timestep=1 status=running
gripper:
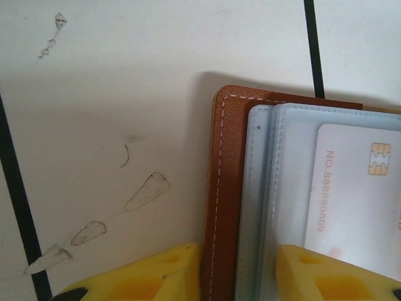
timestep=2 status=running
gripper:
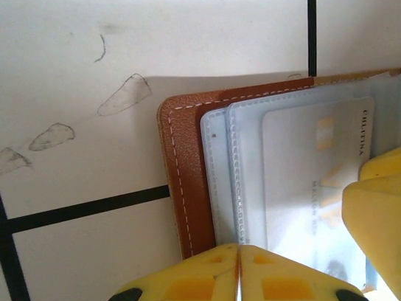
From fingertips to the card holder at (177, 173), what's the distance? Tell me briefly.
roughly 0.04m
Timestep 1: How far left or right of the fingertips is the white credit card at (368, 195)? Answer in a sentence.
I'd say 0.04m to the right.
